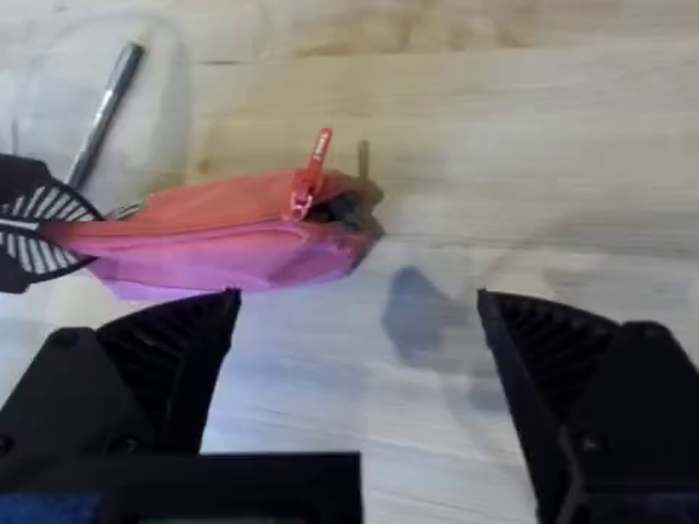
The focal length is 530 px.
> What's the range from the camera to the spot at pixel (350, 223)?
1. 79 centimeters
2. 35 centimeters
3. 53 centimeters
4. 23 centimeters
2.
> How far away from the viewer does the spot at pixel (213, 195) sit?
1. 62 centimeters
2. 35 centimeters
2.
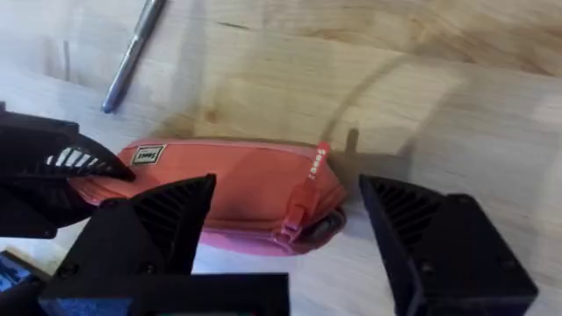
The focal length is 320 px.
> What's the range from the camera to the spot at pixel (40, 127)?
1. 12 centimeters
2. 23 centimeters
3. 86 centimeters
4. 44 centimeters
2.
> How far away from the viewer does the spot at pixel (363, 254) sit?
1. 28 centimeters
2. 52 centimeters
1.
